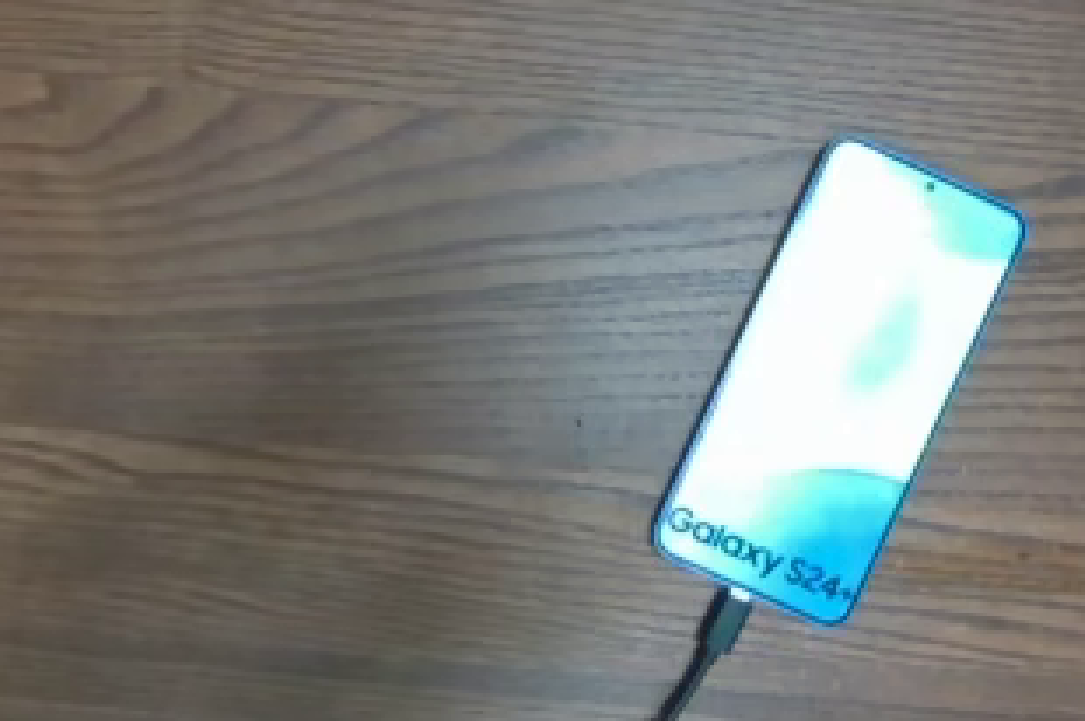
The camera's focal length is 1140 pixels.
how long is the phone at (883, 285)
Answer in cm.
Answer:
15.7
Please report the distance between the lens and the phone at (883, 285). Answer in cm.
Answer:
39.0
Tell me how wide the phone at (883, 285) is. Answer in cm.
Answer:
7.4
